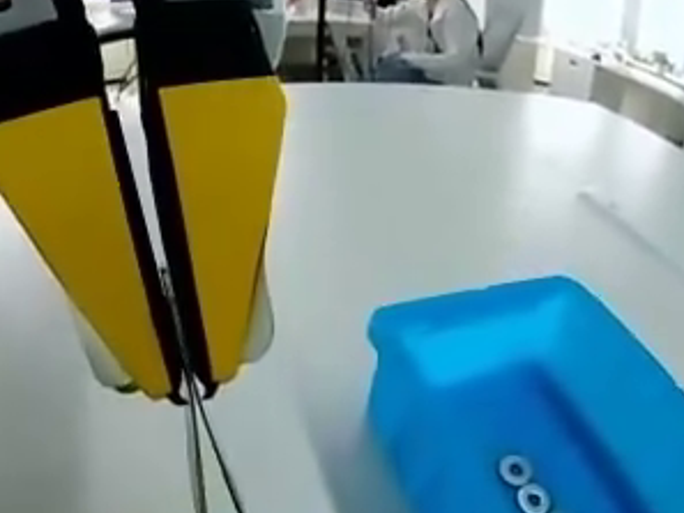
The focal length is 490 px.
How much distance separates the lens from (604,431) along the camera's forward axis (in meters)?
0.204

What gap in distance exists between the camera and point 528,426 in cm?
21.2

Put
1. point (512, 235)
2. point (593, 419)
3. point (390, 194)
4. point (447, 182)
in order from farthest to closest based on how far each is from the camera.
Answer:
point (447, 182)
point (390, 194)
point (512, 235)
point (593, 419)

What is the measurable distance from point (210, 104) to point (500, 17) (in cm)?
243.5

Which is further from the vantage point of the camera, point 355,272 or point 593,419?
point 355,272

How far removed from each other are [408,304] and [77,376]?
16.0 cm

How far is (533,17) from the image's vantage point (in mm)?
3831

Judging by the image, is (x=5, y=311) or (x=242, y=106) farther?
(x=5, y=311)

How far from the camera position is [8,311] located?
0.785 ft

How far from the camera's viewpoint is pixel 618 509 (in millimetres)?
173

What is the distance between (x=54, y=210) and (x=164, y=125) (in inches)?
0.86

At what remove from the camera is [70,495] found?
15.2 centimetres

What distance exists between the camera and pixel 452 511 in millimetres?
147

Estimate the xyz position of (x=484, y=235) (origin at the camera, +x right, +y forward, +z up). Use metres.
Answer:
(0.113, 0.375, 0.018)

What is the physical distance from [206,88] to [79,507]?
0.164 m

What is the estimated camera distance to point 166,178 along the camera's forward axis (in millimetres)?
71

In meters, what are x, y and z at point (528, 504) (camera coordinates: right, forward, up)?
(0.082, 0.172, -0.097)
